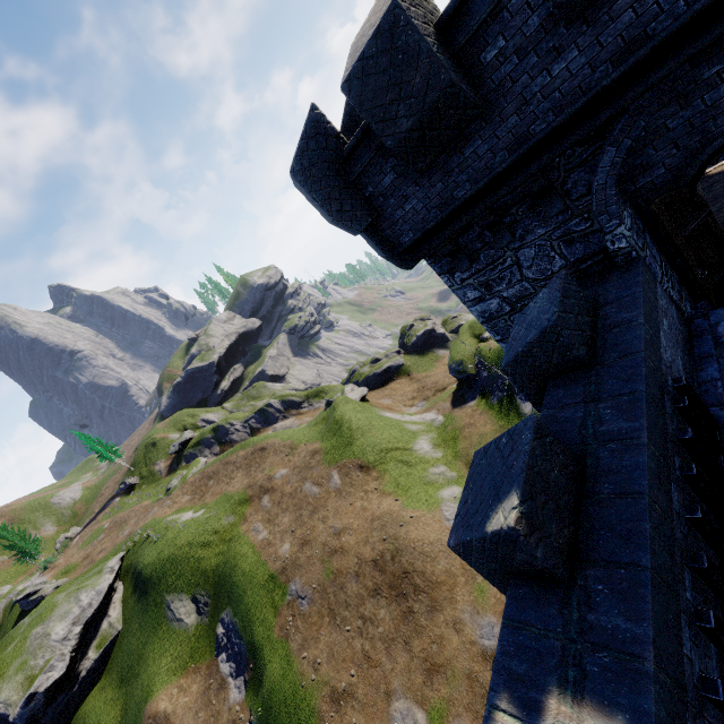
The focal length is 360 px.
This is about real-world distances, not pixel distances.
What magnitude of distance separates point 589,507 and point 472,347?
1249 inches

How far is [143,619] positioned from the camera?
2997 centimetres

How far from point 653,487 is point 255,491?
116ft

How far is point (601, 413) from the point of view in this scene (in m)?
4.57

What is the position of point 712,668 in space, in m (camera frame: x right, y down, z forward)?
(3.14, 2.75, 3.25)

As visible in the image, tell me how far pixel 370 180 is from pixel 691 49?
15.2 ft

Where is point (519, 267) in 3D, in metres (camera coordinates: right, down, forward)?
(3.25, -1.94, 7.45)

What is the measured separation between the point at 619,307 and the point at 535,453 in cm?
346

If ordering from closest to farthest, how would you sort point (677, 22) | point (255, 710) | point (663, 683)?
point (663, 683)
point (677, 22)
point (255, 710)

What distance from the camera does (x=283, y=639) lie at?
71.4 ft

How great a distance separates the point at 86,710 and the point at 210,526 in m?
15.3

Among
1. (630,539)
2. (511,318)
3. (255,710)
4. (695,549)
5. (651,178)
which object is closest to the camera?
(630,539)

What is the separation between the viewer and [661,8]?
4102mm

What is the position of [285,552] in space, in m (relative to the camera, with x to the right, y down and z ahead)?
(-5.49, 13.71, 26.03)

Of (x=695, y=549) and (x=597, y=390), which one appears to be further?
(x=597, y=390)

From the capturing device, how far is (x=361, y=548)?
73.2 feet

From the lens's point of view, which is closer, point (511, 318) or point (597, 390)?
point (597, 390)

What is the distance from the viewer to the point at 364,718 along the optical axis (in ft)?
54.0

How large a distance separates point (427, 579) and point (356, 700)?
6183 mm

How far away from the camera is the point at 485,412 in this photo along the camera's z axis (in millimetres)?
28734

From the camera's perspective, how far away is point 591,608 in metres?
3.23

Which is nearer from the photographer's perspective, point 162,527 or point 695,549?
point 695,549

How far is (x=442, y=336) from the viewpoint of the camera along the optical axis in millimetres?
51250
